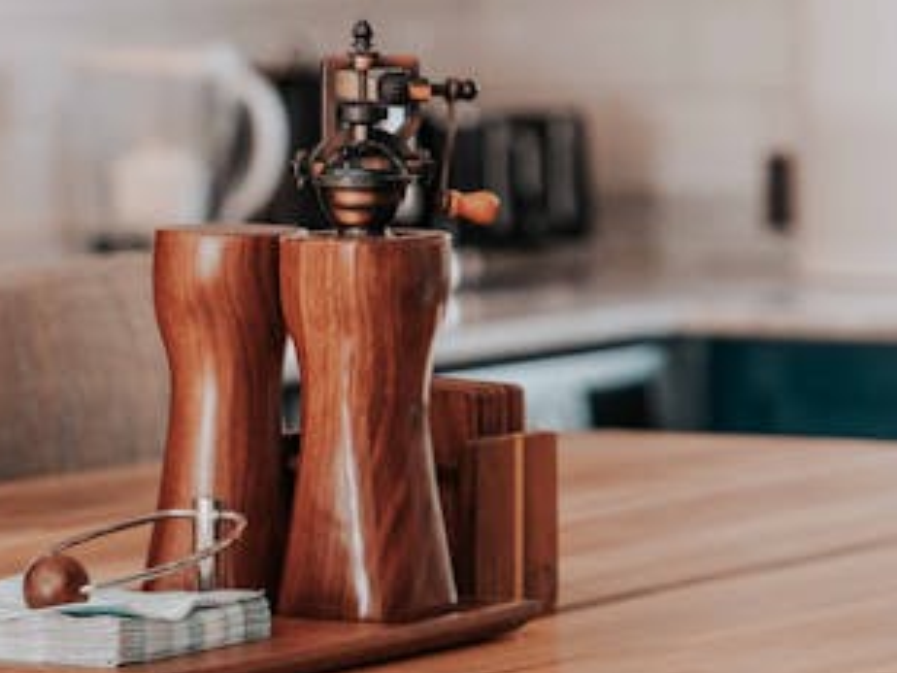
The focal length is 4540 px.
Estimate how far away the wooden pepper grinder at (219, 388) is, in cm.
225.6
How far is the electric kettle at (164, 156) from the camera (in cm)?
523.0
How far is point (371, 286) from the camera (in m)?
2.23
